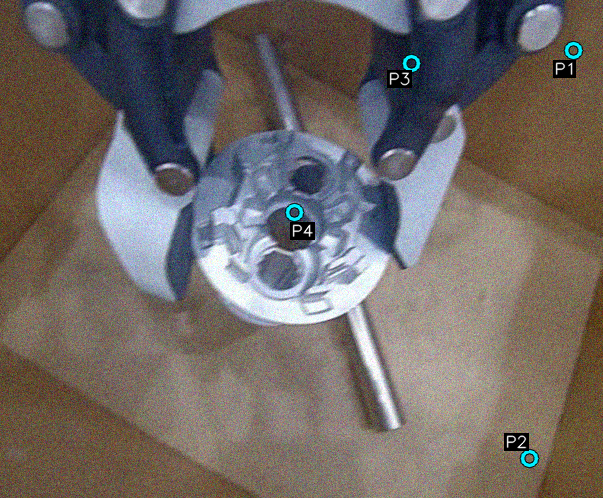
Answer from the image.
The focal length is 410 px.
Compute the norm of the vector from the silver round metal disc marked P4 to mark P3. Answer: roughly 4.3 centimeters
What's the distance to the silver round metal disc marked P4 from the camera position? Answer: Depth: 10.5 centimeters.
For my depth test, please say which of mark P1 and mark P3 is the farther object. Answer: The farther one is mark P1.
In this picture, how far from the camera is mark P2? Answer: About 19.6 centimeters.
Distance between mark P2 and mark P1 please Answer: About 18.5 centimeters.
